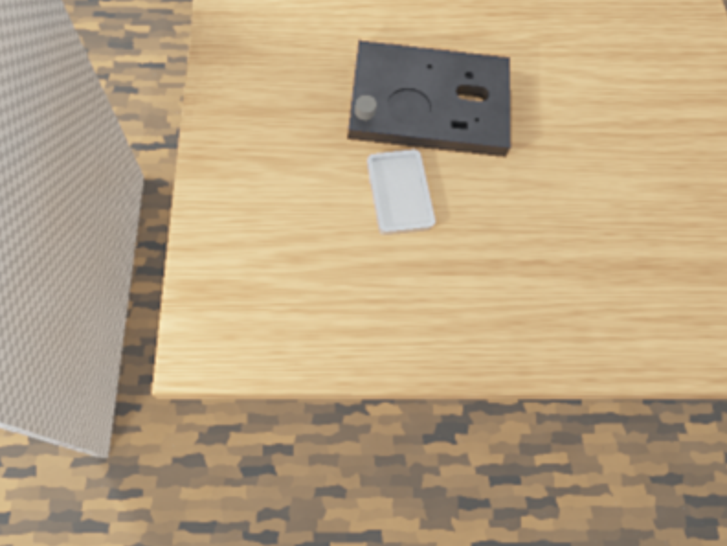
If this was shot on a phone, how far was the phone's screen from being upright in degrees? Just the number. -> 70
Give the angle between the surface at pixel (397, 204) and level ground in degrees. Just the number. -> 0
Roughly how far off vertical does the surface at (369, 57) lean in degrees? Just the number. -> 90
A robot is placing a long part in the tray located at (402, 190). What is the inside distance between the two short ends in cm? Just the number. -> 9
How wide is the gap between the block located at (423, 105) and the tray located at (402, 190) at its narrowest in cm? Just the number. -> 1
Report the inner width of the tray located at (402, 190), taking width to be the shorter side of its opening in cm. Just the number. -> 5
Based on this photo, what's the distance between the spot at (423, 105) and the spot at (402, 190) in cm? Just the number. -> 11
